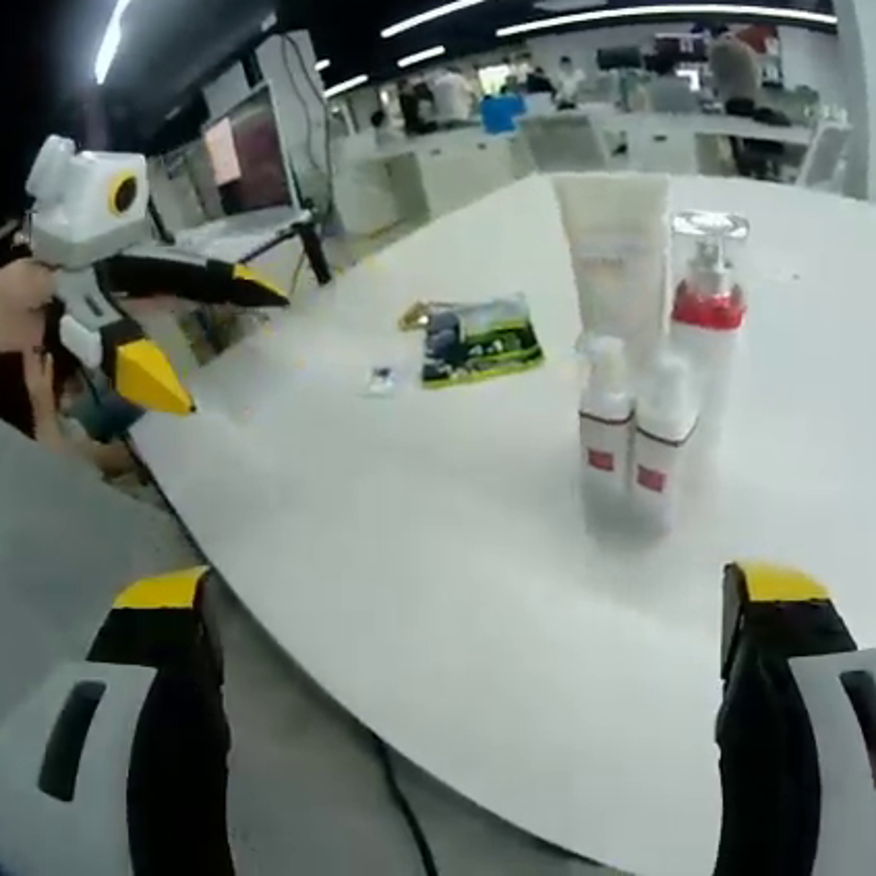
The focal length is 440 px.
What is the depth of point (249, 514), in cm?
32.2
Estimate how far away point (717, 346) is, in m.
0.193
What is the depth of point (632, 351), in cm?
23.3
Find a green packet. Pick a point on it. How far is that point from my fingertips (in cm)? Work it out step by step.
Where the fingertips would meet: pixel (506, 559), depth ~ 12.8 cm
Green packet: pixel (479, 342), depth ~ 45.4 cm
Ahead = object depth - fingertip depth = 45.4 - 12.8 = 32.6 cm
Right of the fingertips ~ -0.1 cm
Down from the fingertips ~ -9.4 cm
Straight-line distance = sqrt(ahead**2 + right**2 + down**2) = sqrt(32.6**2 + (-0.1)**2 + (-9.4)**2) = 33.9 cm
